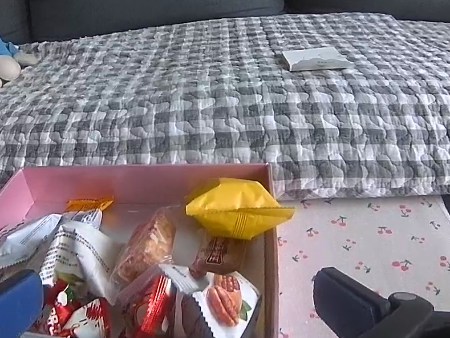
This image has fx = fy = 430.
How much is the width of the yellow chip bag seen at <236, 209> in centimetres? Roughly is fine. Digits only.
4

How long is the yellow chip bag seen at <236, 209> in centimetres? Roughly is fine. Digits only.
8

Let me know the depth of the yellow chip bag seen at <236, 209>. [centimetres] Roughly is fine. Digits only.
29

